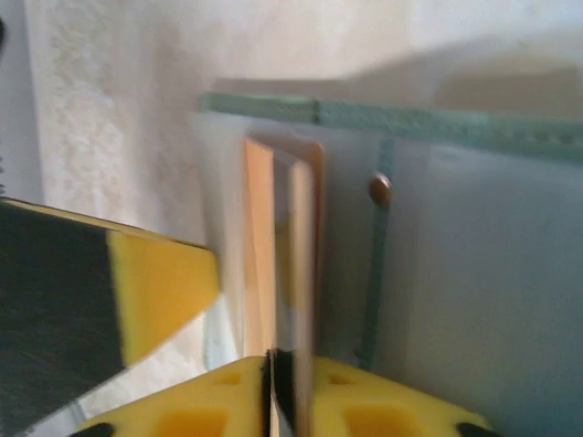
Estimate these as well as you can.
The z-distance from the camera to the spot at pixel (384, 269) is 4 inches.
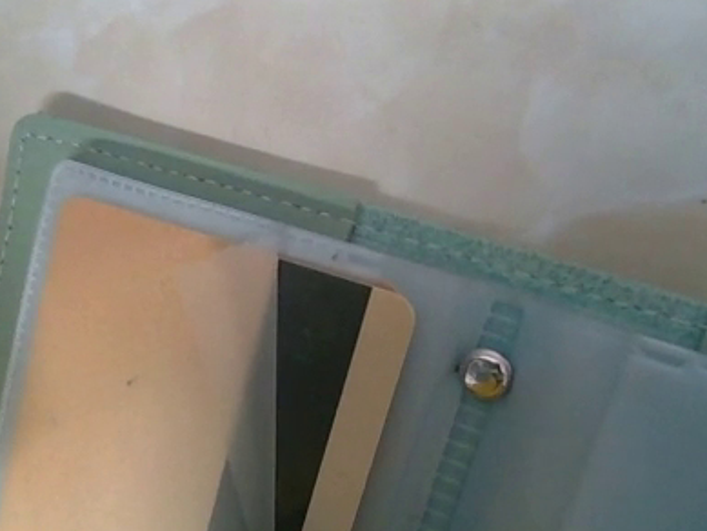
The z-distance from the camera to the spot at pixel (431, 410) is 4 inches.
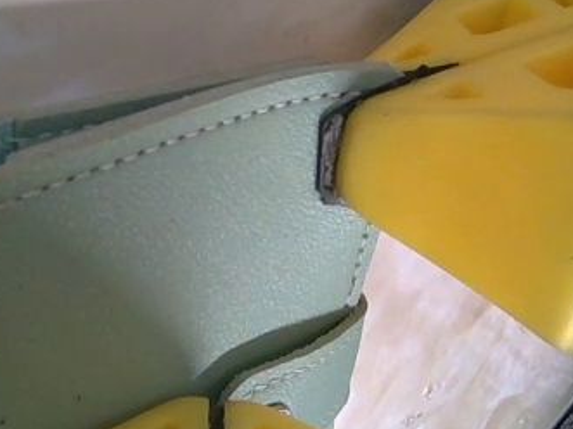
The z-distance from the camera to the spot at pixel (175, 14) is 3 inches.
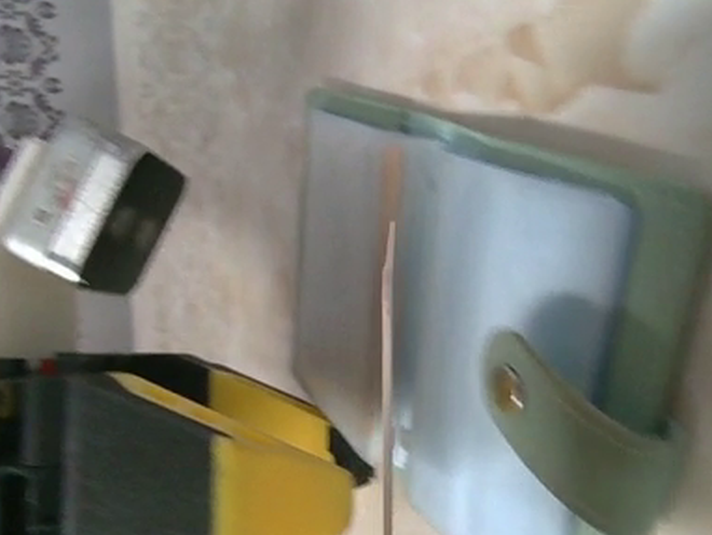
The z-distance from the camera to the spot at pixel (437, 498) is 8 inches.
